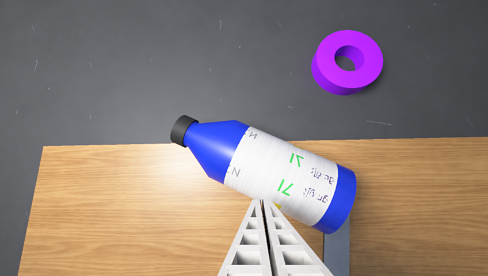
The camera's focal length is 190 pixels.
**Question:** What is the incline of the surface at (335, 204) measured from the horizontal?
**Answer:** 9°

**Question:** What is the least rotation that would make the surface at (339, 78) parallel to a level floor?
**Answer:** 0°

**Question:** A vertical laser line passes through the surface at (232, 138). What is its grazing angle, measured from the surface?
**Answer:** 74°

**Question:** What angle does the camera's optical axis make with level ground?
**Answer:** 78°

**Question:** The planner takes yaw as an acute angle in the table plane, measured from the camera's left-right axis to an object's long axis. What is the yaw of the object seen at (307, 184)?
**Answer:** 25°

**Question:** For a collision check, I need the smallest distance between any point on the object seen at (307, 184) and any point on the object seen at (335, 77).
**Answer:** 0.083 meters

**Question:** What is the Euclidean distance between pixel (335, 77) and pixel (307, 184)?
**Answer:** 0.127 meters

